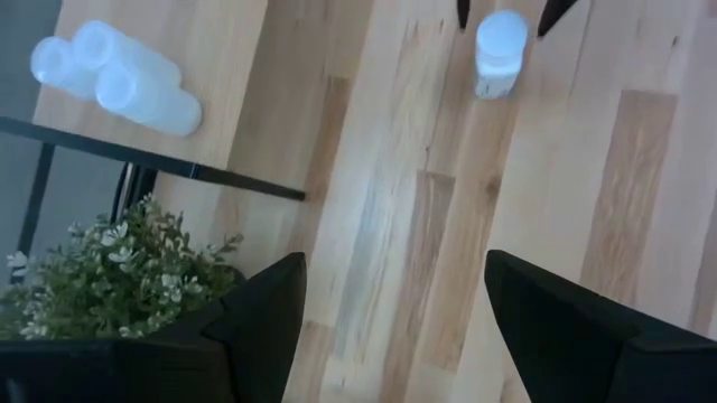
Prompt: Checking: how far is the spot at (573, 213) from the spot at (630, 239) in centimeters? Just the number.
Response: 5.3

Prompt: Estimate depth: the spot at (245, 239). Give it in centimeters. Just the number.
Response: 41.3

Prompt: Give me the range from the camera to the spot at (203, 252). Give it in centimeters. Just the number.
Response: 29.8

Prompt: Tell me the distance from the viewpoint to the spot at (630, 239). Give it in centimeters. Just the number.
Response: 32.7

